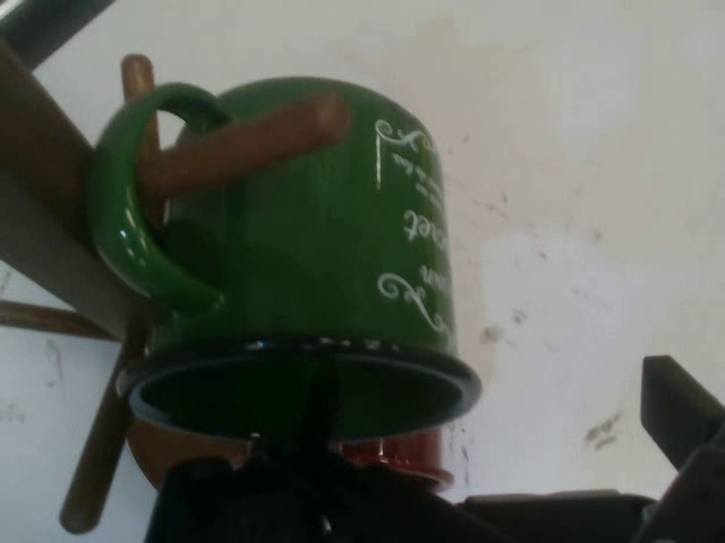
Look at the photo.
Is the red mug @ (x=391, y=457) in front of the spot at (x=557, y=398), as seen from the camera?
Yes
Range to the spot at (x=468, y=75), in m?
Roughly 0.452 metres
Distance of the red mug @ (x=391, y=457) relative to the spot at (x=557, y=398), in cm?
Roughly 16.7 centimetres
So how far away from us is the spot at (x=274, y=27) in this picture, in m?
Roughly 0.467 metres
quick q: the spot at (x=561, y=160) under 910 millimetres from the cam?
Yes
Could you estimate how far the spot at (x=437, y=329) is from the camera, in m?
Roughly 0.143 metres
